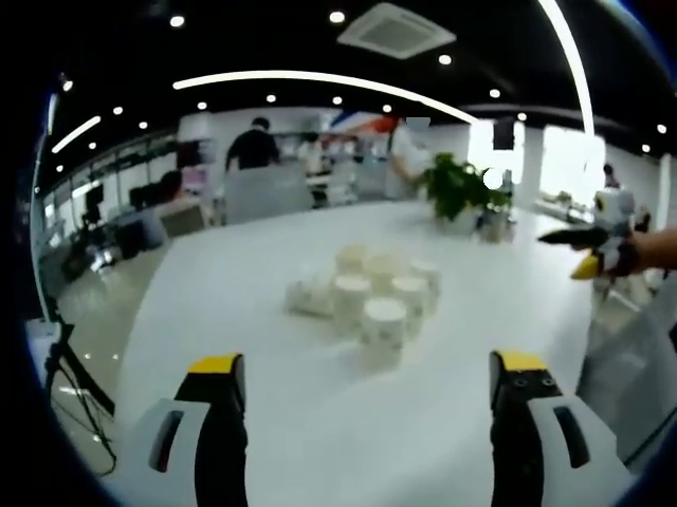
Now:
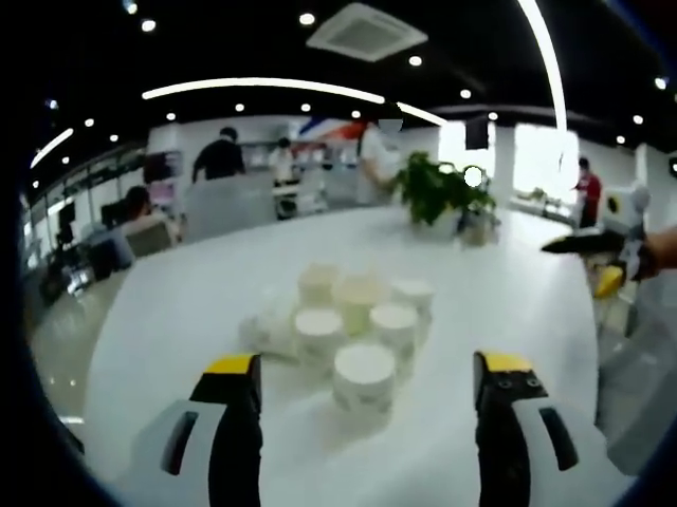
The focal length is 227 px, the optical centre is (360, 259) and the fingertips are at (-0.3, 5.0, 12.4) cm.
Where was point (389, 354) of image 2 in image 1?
[403, 309]
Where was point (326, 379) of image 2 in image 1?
[354, 329]
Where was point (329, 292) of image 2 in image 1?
[360, 264]
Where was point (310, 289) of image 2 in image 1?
[345, 262]
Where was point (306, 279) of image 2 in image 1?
[341, 254]
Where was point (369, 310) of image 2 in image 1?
[391, 278]
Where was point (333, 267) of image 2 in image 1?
[363, 247]
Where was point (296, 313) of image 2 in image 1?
[334, 278]
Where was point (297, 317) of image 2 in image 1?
[335, 281]
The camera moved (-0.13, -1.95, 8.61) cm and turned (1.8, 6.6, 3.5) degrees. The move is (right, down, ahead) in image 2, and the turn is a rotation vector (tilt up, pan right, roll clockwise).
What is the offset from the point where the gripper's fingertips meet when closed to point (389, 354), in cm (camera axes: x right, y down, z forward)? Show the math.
Same point in image 1: (403, 309)
Lens distortion: too large to triangulate
Depth ≈ 18.3 cm
Right of the camera ≈ 2.5 cm
Down from the camera ≈ 8.2 cm
From the fingertips = (right, down, depth) - fingertips = (2.5, 8.2, 18.3) - (-0.3, 5.0, 12.4) = (2.8, 3.2, 5.9) cm
Between the fingers? no
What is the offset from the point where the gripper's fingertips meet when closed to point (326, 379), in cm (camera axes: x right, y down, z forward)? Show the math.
Same point in image 1: (354, 329)
Lens distortion: too large to triangulate
Depth ≈ 23.2 cm
Right of the camera ≈ -4.0 cm
Down from the camera ≈ 13.8 cm
From the fingertips = (right, down, depth) - fingertips = (-4.0, 13.8, 23.2) - (-0.3, 5.0, 12.4) = (-3.7, 8.8, 10.8) cm
Between the fingers? no
